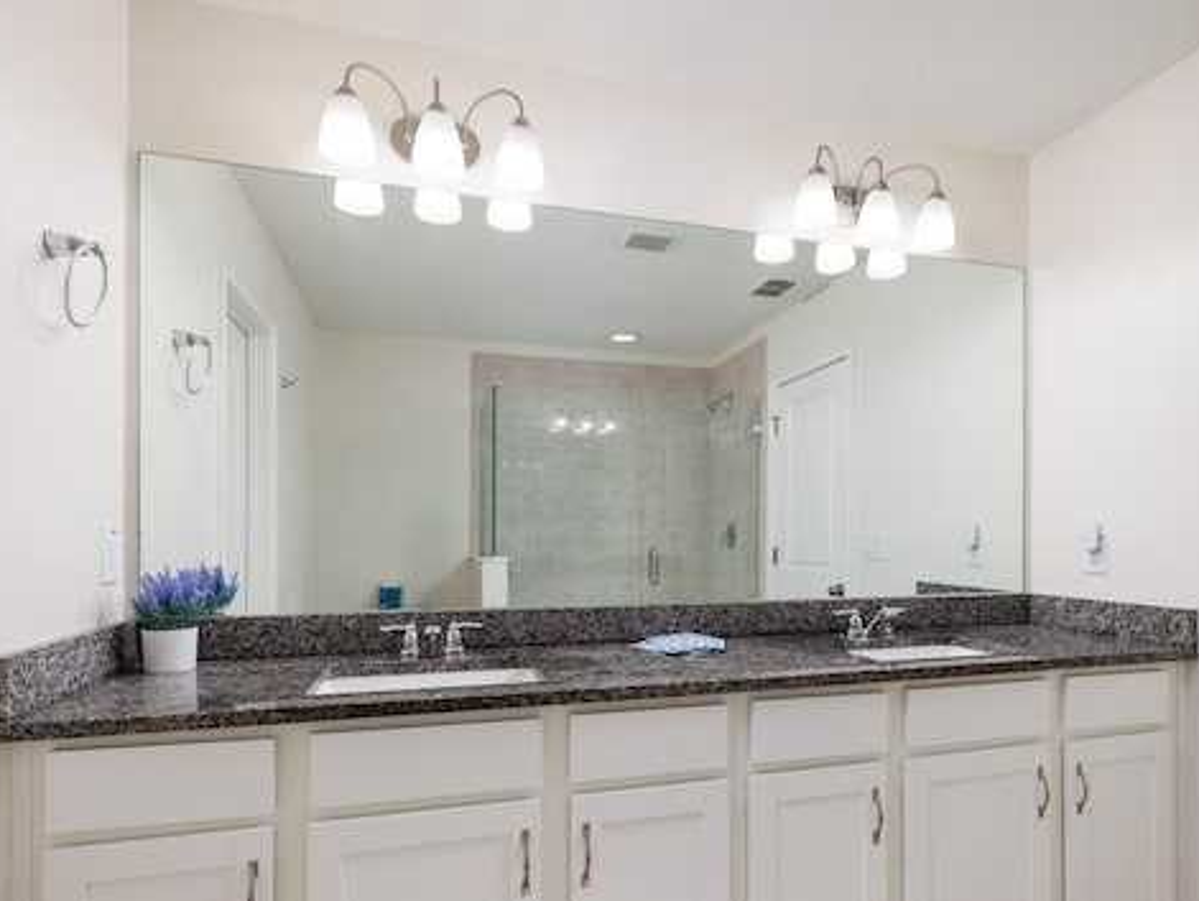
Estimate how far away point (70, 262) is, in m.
1.421
